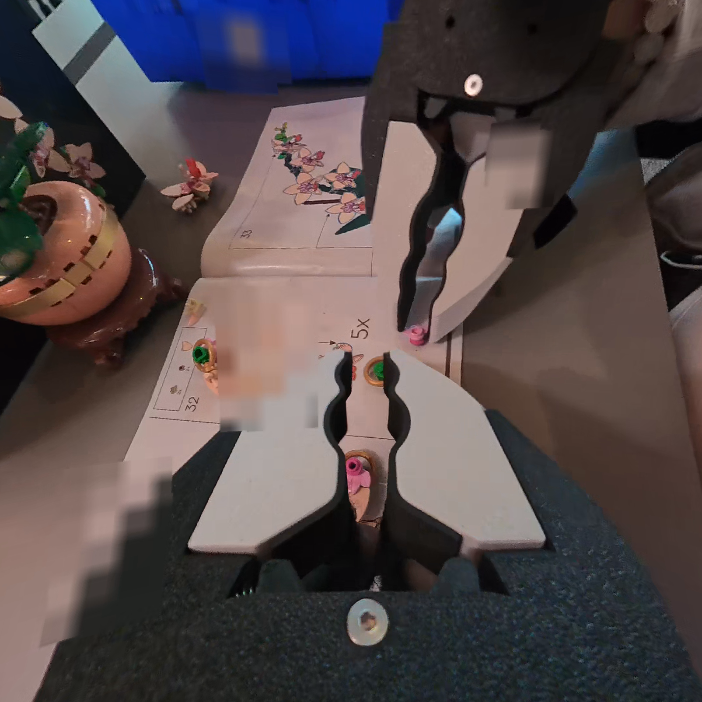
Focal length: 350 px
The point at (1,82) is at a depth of 0.230 meters.
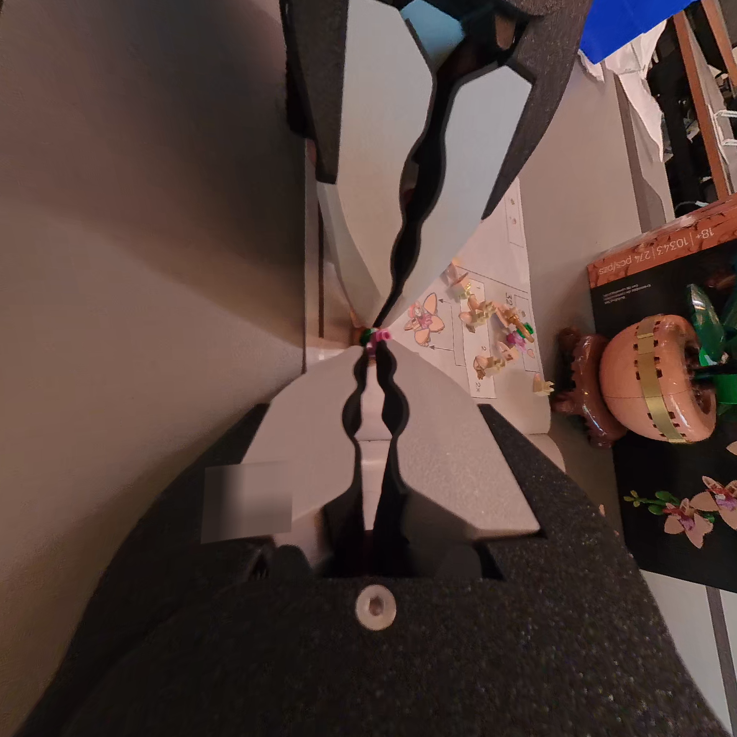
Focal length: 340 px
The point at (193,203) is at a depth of 0.125 meters.
